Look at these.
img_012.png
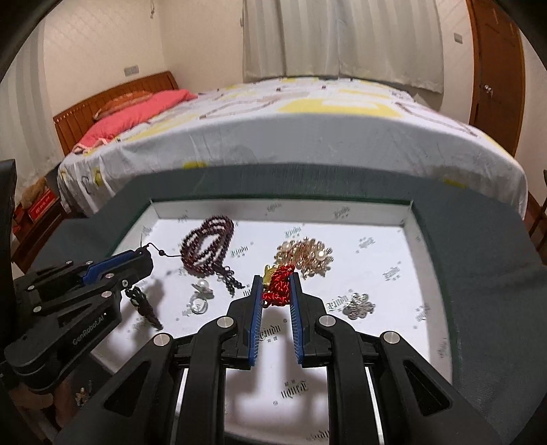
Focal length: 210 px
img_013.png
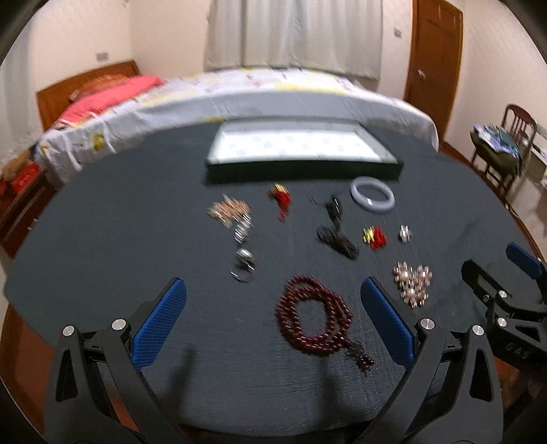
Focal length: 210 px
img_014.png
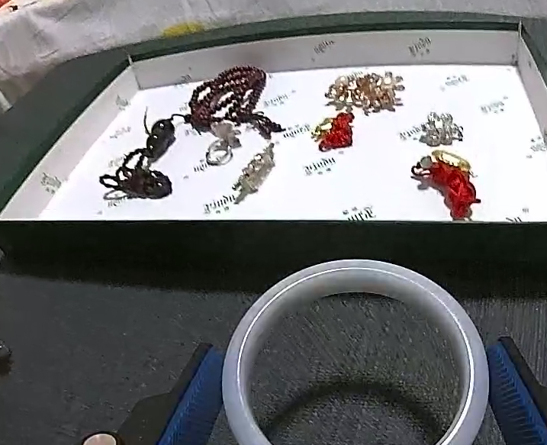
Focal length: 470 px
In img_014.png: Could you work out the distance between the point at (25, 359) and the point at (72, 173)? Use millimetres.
156 mm.

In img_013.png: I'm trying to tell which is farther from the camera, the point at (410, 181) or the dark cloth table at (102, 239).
The point at (410, 181).

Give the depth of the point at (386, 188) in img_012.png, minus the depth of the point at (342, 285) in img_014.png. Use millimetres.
153 mm.

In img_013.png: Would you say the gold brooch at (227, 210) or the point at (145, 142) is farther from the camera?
The point at (145, 142).

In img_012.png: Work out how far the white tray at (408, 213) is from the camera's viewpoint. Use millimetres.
186 mm.

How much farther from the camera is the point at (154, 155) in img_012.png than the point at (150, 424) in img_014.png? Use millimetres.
386 mm.

